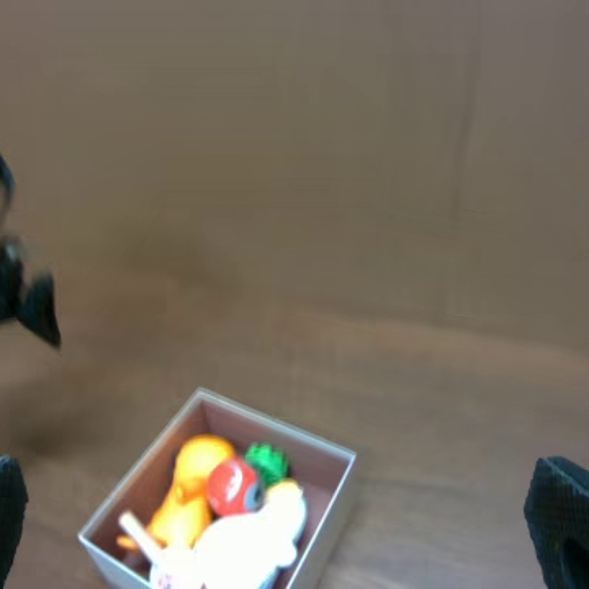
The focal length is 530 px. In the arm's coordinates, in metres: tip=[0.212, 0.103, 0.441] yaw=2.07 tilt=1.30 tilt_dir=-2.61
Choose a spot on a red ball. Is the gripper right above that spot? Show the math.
Red ball: pixel (233, 490)
Spot straight below the gripper: below the image
Gap right in the image ≈ -0.076 m
Gap up in the image ≈ 0.217 m
Image right, in the arm's axes = (cos(yaw), sin(yaw)) = (cos(2.07), sin(2.07)) = (-0.479, 0.878)
Image up, in the arm's axes = (-sin(yaw), cos(yaw)) = (-0.878, -0.479)
Move = gap right × image right + gap up × image up = -0.076 × (-0.479, 0.878) + 0.217 × (-0.878, -0.479) = (-0.154, -0.171) m
Target = tip + move = (0.212, 0.103) + (-0.154, -0.171) = (0.058, -0.068) m
Distance to move = √((-0.154)² + (-0.171)²) = 0.230 m
Lined up (within 0.02 m)? 0.230 ≥ 0.02, so no
